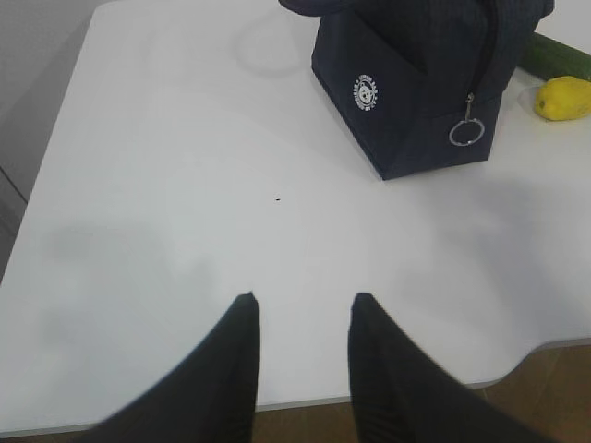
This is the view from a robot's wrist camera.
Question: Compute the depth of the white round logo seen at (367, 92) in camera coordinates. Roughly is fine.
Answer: 45 cm

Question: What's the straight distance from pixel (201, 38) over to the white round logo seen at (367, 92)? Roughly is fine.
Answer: 30 cm

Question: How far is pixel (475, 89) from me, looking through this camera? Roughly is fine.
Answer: 38 cm

